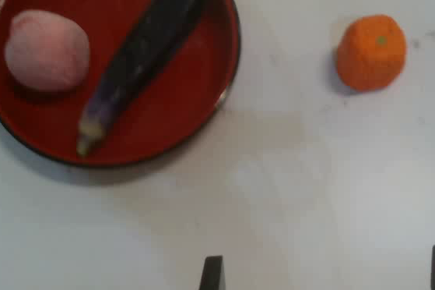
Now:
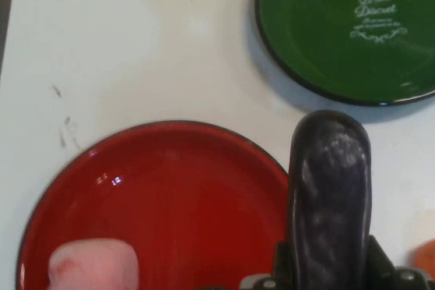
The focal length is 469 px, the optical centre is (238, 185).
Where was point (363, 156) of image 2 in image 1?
out of view
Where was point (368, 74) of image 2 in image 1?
out of view
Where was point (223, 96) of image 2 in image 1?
out of view
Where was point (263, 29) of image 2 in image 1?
out of view
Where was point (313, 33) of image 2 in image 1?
out of view
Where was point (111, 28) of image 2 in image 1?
out of view
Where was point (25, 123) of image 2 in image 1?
out of view
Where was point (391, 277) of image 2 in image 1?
on the gripper
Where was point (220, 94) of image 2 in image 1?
out of view
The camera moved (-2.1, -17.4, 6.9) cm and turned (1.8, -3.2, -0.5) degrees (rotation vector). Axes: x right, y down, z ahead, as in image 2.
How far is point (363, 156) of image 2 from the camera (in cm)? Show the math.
In image 1: out of view, so can't triangulate
Estimated depth ≈ 17.2 cm
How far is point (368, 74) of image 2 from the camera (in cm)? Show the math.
In image 1: out of view, so can't triangulate
Estimated depth ≈ 43.6 cm
